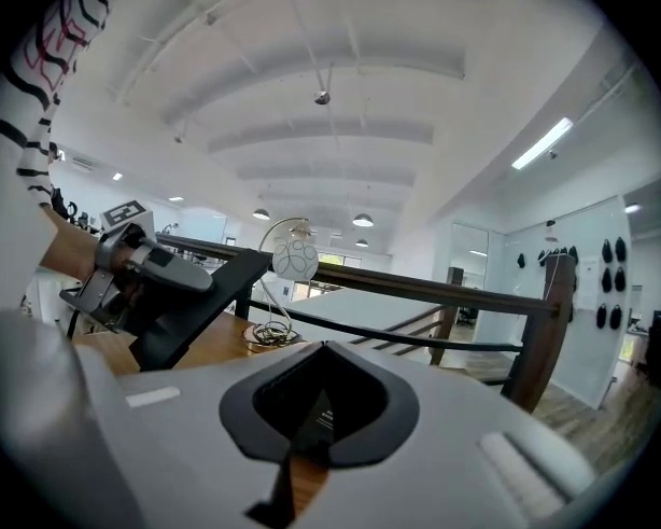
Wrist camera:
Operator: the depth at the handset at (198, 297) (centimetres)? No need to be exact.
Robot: 14 centimetres.
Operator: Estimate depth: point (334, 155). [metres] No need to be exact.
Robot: 3.70 metres.
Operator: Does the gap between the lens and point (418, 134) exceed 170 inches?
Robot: No.
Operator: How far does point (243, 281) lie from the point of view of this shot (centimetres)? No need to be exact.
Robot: 17 centimetres.
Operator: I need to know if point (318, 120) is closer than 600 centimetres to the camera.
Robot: Yes.
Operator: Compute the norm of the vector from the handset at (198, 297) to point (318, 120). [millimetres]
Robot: 4049 millimetres.
